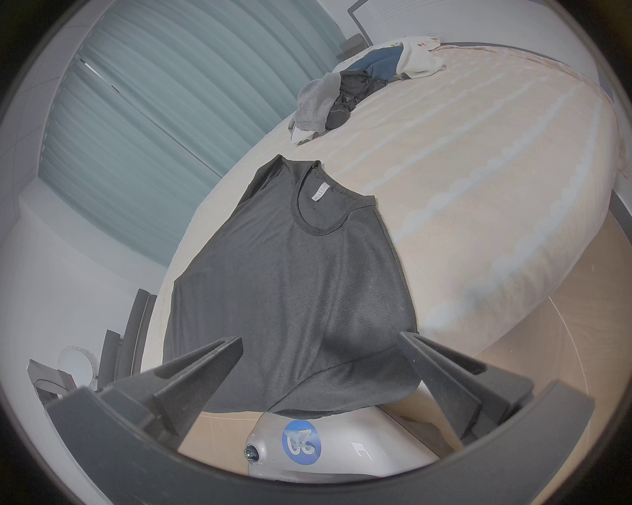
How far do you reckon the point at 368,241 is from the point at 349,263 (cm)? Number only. 2.7
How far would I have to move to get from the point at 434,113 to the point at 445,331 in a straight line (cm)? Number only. 30.1
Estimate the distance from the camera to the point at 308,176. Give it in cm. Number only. 28.6
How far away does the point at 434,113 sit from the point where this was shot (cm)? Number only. 18.5
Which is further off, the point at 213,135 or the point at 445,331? point at 213,135
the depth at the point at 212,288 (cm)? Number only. 30.4
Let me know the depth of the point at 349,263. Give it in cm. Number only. 15.4
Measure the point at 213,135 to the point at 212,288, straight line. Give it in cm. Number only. 154.0
